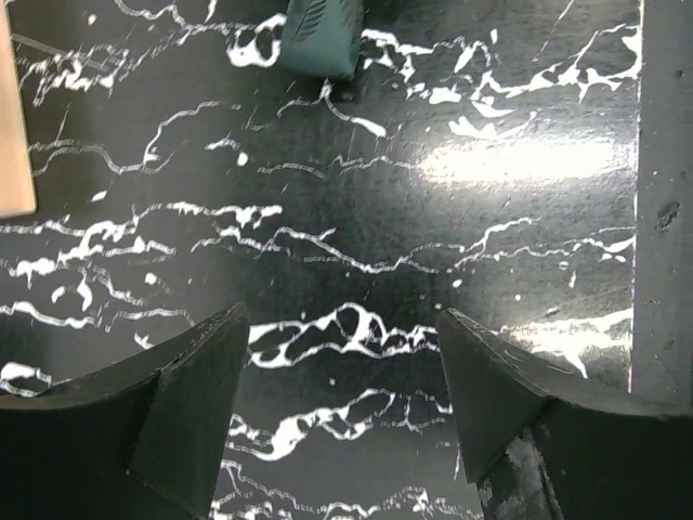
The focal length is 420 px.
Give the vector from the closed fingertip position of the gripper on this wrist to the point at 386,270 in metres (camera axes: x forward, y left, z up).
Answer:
(0.071, -0.022, 0.016)

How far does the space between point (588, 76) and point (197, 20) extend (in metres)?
0.204

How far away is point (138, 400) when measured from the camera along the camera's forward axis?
0.072m

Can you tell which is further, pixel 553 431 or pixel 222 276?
pixel 222 276

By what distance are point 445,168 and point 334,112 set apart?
0.065 meters

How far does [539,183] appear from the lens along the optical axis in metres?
0.202

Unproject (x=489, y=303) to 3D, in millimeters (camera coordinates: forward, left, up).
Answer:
(211, -71, -20)

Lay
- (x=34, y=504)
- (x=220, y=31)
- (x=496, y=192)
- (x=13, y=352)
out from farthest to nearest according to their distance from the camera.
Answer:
(x=13, y=352) > (x=220, y=31) > (x=496, y=192) > (x=34, y=504)

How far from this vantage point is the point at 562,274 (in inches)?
7.99

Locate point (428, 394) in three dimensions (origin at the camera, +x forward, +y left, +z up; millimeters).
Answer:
(221, -42, -68)

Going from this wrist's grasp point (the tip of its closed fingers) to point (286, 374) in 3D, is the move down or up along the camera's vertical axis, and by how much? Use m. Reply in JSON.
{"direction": "down", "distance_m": 0.042}

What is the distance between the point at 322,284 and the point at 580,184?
137 millimetres

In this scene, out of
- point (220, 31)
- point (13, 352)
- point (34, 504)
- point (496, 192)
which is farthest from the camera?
point (13, 352)

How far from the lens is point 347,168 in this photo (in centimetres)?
22.1

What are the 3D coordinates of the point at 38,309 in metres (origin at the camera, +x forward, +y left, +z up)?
(0.268, 0.199, -0.029)

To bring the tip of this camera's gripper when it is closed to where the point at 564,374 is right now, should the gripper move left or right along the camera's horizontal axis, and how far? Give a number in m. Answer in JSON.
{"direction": "right", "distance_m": 0.048}

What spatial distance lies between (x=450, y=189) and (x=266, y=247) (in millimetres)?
103

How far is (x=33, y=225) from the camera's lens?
264 mm

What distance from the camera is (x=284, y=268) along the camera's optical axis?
232 mm

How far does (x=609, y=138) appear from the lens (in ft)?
0.638

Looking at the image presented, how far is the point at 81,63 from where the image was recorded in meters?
0.248

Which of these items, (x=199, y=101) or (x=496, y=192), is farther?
(x=199, y=101)

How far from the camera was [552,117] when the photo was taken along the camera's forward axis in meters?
0.199

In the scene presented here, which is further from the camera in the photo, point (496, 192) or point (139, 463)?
point (496, 192)

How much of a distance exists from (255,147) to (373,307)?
0.107 metres

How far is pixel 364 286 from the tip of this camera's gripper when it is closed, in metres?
0.075

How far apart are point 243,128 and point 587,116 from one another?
0.568 feet
